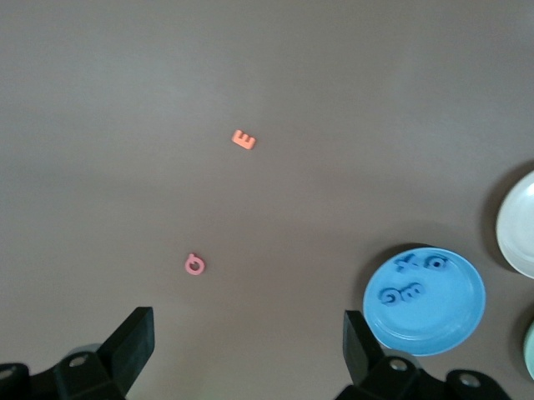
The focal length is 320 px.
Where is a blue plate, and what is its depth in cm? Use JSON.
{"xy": [425, 296], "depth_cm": 55.2}
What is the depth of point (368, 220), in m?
0.534
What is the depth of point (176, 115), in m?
0.513
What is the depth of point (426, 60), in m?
0.479
